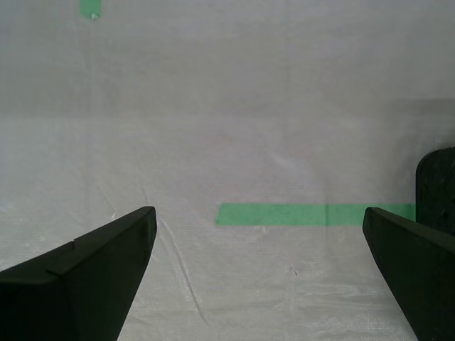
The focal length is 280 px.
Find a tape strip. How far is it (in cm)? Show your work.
Pixel: (237, 214)
Endpoints: (217, 214), (414, 214)
Apparent size = 414 − 217 = 197 px
Actual size ≈ 17.4 cm
Distance from the camera = focal length × actual size / apparent size = 280 × 17.4 / 197 = 24.7 cm
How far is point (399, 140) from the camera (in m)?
0.243
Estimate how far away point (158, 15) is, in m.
0.243
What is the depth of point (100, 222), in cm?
24.0
